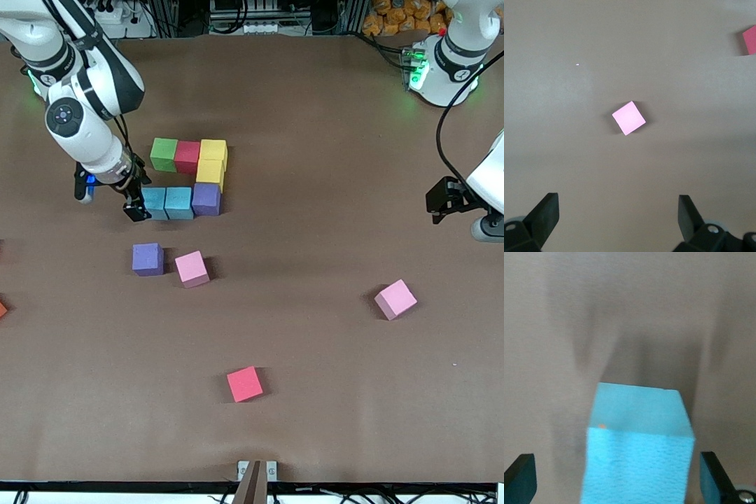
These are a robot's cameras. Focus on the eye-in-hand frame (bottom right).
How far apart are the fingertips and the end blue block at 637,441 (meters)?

Approximately 0.03 m

